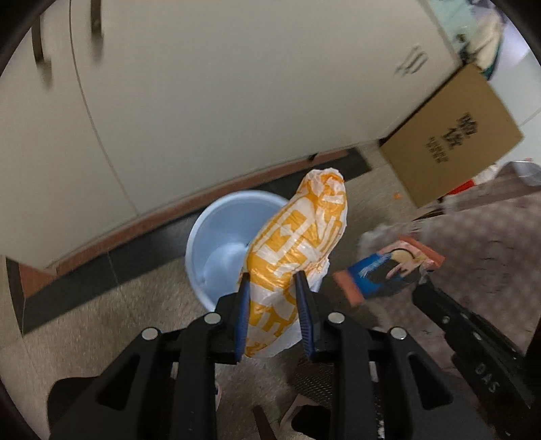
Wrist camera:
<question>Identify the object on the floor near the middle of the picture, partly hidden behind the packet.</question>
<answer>It is a rounded, light blue container.</answer>
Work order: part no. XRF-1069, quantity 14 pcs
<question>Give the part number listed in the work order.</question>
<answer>The part number is XRF-1069.</answer>
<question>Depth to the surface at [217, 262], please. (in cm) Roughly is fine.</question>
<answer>53 cm</answer>
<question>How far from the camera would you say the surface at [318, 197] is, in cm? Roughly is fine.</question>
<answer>13 cm</answer>
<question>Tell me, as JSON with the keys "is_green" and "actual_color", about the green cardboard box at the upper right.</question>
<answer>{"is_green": false, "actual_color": "brown"}</answer>
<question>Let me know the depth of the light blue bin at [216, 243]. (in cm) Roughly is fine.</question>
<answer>52 cm</answer>
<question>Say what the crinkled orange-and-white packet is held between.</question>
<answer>It is between the two black gripper fingers.</answer>
